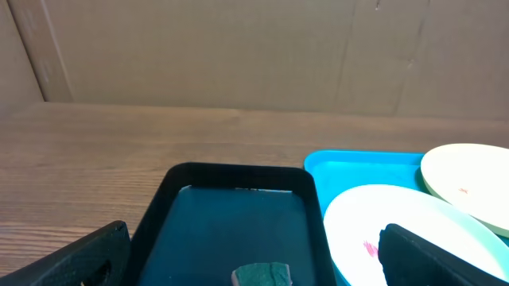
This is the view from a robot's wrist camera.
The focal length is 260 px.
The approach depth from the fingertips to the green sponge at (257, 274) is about 0.082 m.
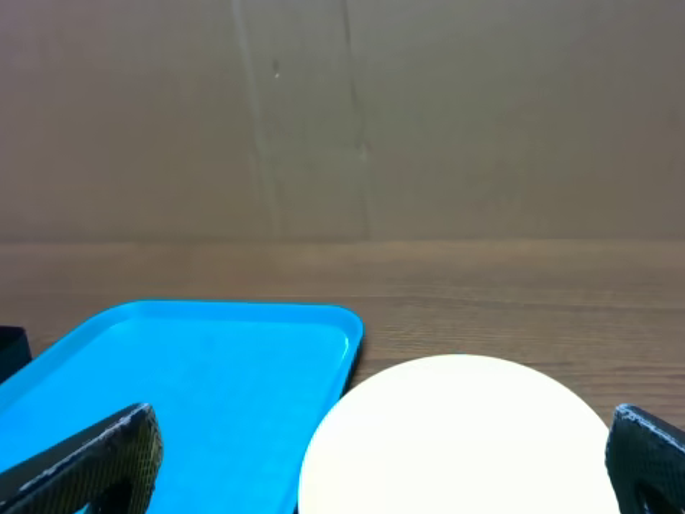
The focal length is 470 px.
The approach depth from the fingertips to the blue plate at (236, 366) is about 0.268 m.
